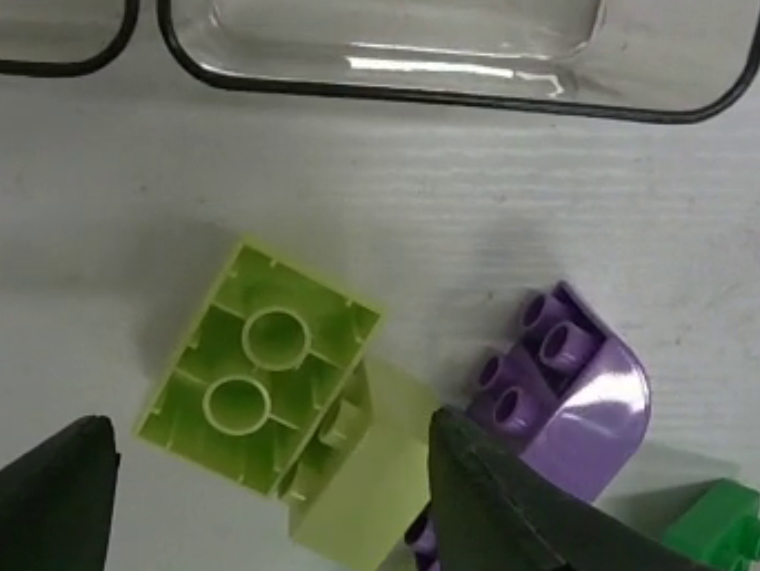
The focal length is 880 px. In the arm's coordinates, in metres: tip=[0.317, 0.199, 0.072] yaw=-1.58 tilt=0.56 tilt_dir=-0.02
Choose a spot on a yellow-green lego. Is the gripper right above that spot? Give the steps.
Yellow-green lego: pixel (276, 343)
Spot straight below the gripper: (274, 381)
Offset right in the image ≈ 0.000 m
Offset up in the image ≈ 0.007 m
Image right, in the arm's axes = (cos(yaw), sin(yaw)) = (cos(-1.58), sin(-1.58)) = (-0.009, -1.000)
Image up, in the arm's axes = (-sin(yaw), cos(yaw)) = (1.000, -0.009)
Move = offset right · image right + offset up · image up = 0.000 · (-0.009, -1.000) + 0.007 · (1.000, -0.009) = (0.007, 0.000) m
Goal = tip + move = (0.317, 0.199) + (0.007, 0.000) = (0.324, 0.199) m
Distance to move = √(0.007² + 0.000²) = 0.007 m
Lined up (within 0.02 m)? 0.007 < 0.02, so yes
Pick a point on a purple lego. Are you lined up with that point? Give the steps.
Purple lego: pixel (561, 398)
Spot straight below the gripper: (274, 381)
Offset right in the image ≈ 0.053 m
Offset up in the image ≈ -0.002 m
Image right, in the arm's axes = (cos(yaw), sin(yaw)) = (cos(-1.58), sin(-1.58)) = (-0.009, -1.000)
Image up, in the arm's axes = (-sin(yaw), cos(yaw)) = (1.000, -0.009)
Move = offset right · image right + offset up · image up = 0.053 · (-0.009, -1.000) + (-0.002) · (1.000, -0.009) = (-0.002, -0.053) m
Goal = tip + move = (0.317, 0.199) + (-0.002, -0.053) = (0.315, 0.146) m
Distance to move = √((-0.002)² + (-0.053)²) = 0.053 m
Lined up (within 0.02 m)? 0.053 ≥ 0.02, so no
